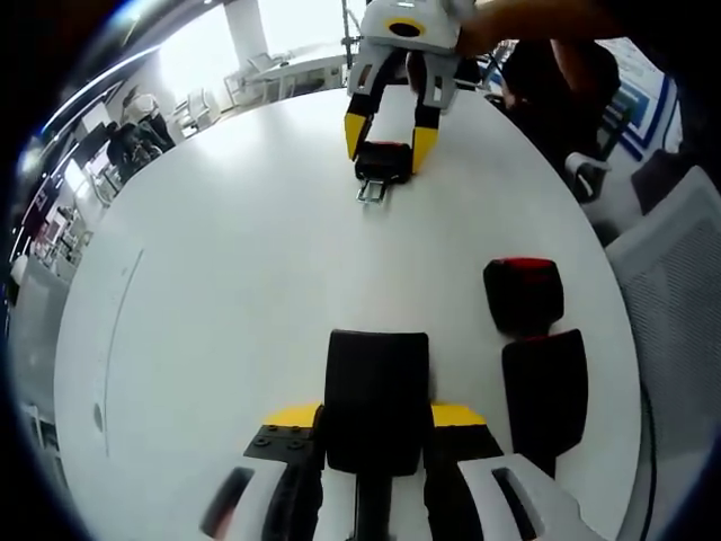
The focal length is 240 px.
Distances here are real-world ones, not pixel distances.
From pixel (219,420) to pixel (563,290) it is 28.1 cm.
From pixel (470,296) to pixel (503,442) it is 10.1 cm.
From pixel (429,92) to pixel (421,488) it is 29.5 cm.
